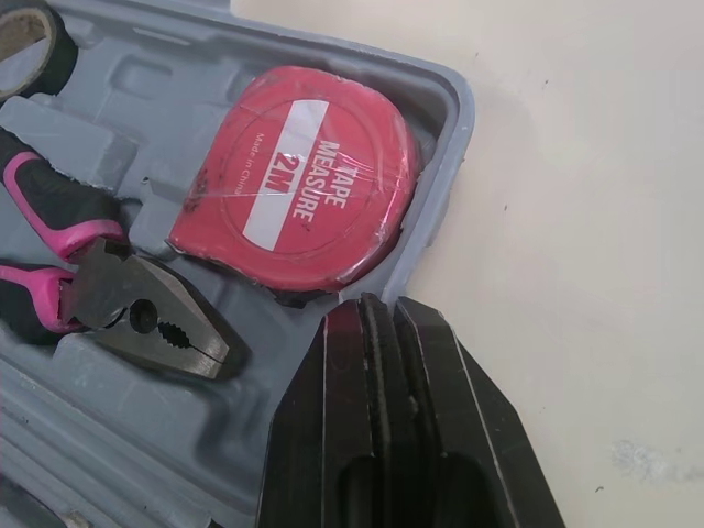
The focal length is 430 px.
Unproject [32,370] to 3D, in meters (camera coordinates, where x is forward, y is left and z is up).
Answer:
(0.112, 0.083, -0.027)

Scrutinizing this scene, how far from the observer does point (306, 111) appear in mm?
107

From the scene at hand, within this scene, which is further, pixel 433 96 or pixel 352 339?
pixel 433 96

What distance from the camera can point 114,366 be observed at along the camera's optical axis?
0.104 m

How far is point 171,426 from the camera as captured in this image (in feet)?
0.318

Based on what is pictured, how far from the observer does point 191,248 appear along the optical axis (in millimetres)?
103

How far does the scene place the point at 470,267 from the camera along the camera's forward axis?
0.123m

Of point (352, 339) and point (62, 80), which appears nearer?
point (352, 339)

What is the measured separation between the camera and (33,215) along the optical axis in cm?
12.5

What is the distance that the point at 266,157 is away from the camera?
4.12 inches

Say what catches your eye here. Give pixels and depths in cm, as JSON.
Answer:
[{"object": "red tape measure", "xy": [296, 182], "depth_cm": 10.3}]

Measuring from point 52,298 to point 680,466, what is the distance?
0.165m

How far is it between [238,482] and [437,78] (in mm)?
101

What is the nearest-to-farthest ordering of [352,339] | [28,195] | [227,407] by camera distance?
[352,339] → [227,407] → [28,195]

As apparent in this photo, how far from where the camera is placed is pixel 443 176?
0.097 m

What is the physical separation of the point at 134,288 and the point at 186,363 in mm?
24

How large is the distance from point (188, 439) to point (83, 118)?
108 mm

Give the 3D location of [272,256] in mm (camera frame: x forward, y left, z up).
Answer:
(98, 18, 2)
